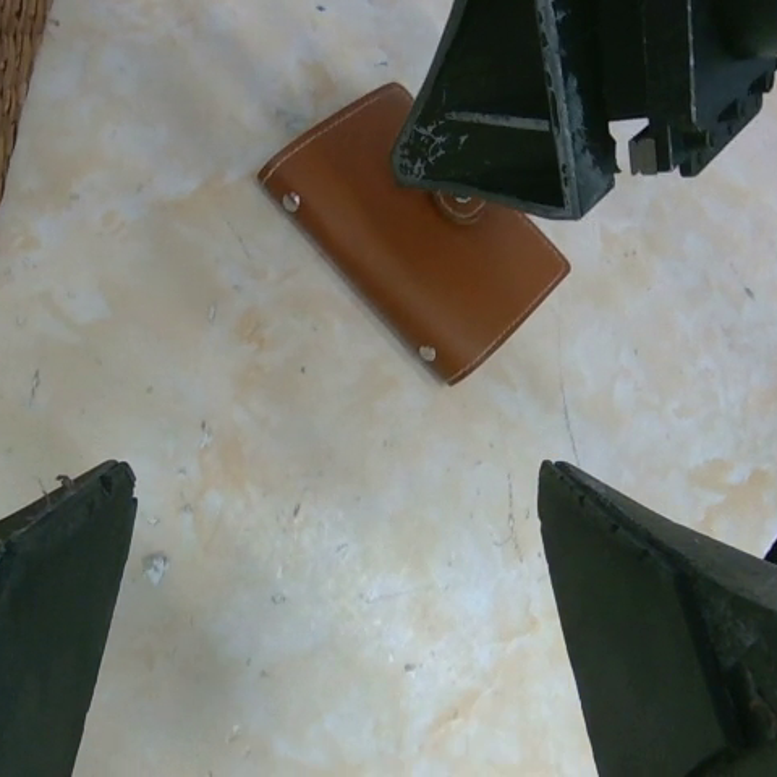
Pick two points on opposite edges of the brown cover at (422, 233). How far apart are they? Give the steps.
Actual size ~ 10.4 cm
Opposite edges: (318, 124), (513, 329)
Apparent size = sqrt((513 - 318)**2 + (329 - 124)**2) = 283 px
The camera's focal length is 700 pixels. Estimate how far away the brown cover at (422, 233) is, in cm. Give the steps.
Depth = focal length * actual size / apparent size = 700 * 10.4 / 283 = 25.7 cm
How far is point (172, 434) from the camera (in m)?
0.220
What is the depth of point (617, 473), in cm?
28.6
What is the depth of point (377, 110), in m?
0.263
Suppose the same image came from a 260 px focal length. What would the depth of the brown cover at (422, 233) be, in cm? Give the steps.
Depth = focal length * actual size / apparent size = 260 * 10.4 / 283 = 9.6 cm
